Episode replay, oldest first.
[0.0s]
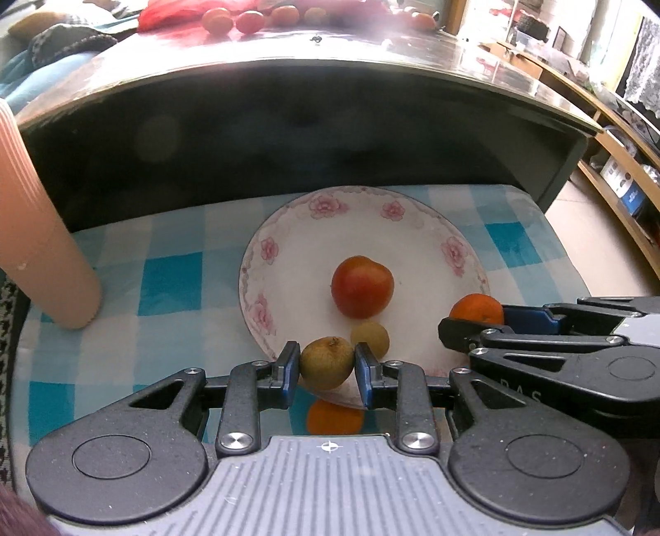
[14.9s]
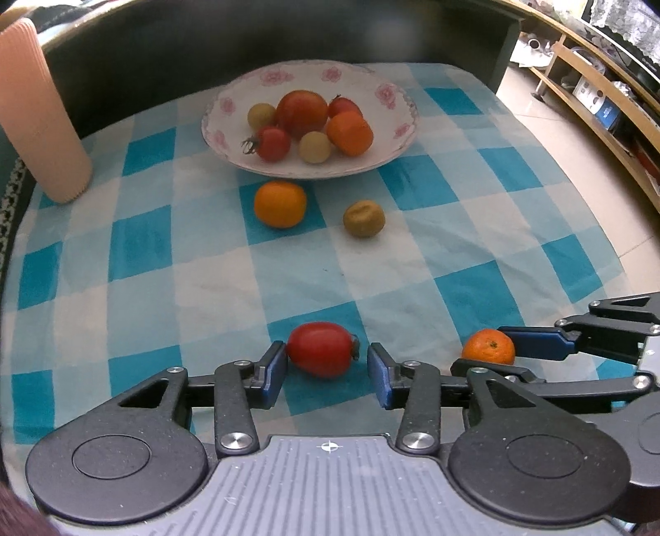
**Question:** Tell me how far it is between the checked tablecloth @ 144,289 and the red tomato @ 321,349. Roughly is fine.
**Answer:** 130 millimetres.

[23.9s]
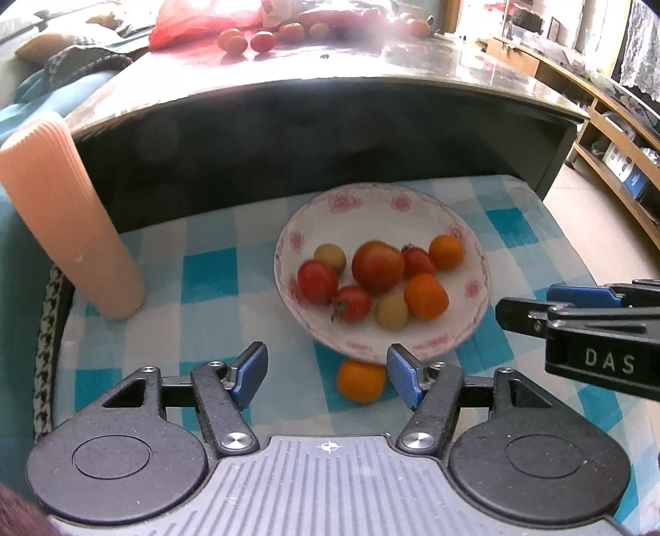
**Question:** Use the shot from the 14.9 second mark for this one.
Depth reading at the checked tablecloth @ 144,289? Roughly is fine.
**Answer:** 181 millimetres.

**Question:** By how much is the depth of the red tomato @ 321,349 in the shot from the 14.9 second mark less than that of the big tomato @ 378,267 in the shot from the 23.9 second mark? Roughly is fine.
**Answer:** 91 millimetres.

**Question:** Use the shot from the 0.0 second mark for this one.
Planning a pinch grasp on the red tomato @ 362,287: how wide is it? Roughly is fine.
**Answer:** 41 millimetres.

